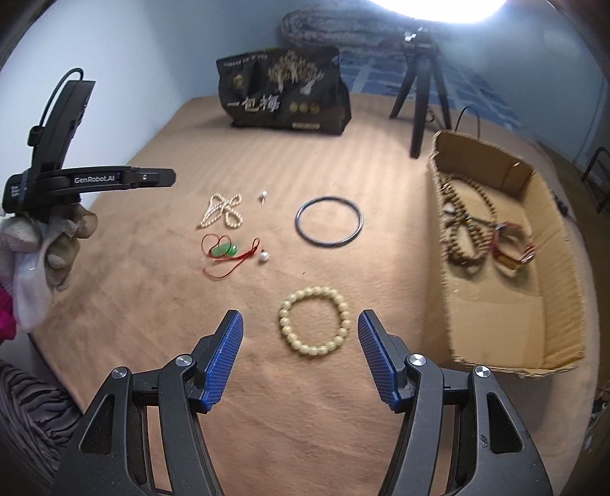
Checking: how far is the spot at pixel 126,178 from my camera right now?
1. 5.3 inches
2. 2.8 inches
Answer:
1. 5.3 inches
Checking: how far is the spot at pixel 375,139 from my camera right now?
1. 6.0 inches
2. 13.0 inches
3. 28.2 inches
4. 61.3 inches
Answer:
2. 13.0 inches
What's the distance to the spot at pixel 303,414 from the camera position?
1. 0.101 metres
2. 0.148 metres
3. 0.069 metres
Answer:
2. 0.148 metres
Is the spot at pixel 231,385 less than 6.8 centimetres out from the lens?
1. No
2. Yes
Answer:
1. No
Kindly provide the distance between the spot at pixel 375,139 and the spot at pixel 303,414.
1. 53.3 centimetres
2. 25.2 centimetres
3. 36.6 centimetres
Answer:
3. 36.6 centimetres
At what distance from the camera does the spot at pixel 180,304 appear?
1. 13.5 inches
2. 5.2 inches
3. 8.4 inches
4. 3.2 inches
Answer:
3. 8.4 inches
